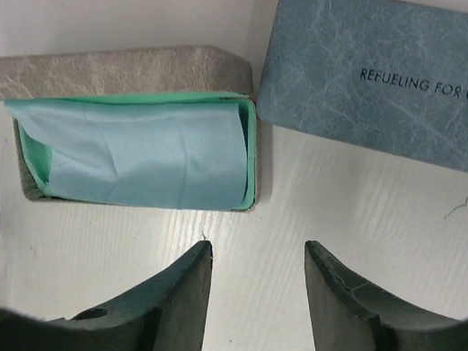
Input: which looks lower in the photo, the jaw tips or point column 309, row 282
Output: point column 309, row 282
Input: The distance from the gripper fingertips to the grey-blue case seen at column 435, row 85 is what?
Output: roughly 4.3 inches
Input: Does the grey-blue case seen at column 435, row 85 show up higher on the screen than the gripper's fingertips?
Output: yes
